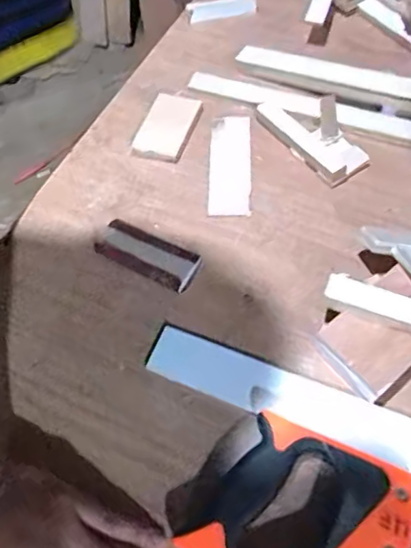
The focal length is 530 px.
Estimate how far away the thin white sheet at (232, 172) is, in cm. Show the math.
Opposite edges: (232, 115), (229, 216)
True size ≈ 11.0 cm
Apparent size = √((232 − 229)² + (216 − 115)²) = 101 px
Distance from the camera = focal length × true size ÷ apparent size = 530 × 11.0 ÷ 101 = 57.7 cm
